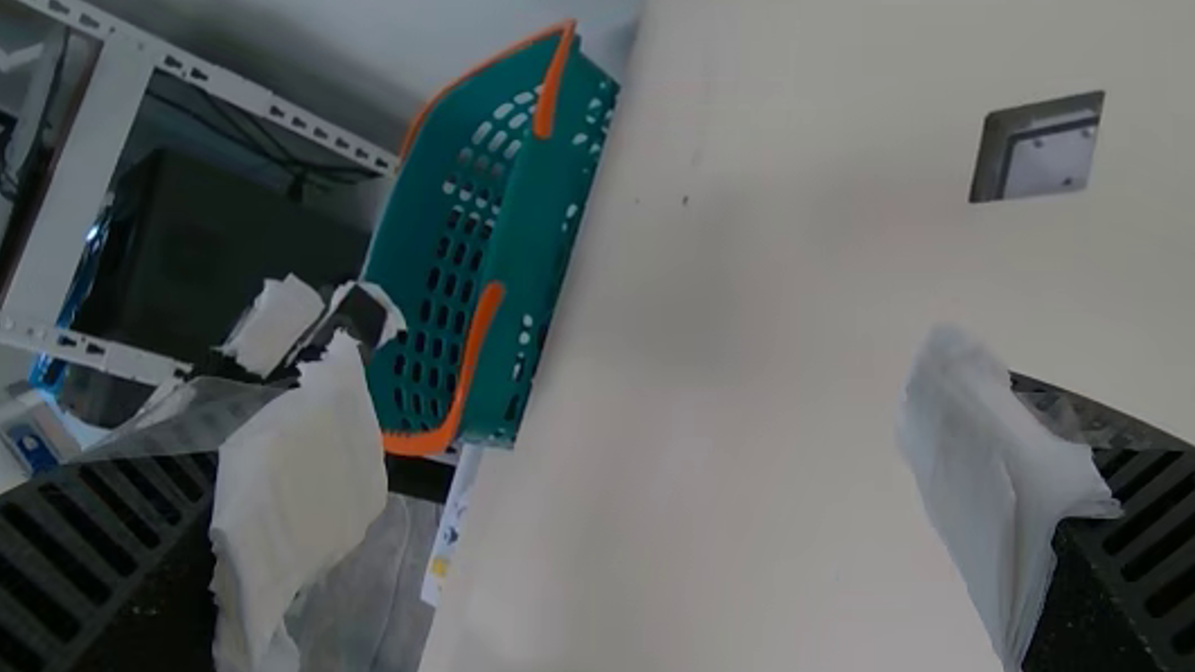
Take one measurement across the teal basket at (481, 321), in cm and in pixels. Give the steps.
True size ≈ 38.6 cm
Edges: (410, 455), (533, 40)
Size in the image = √((533 − 410)² + (455 − 40)²) = 433 px
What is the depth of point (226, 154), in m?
1.215
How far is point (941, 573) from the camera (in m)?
0.404
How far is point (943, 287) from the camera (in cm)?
44.6
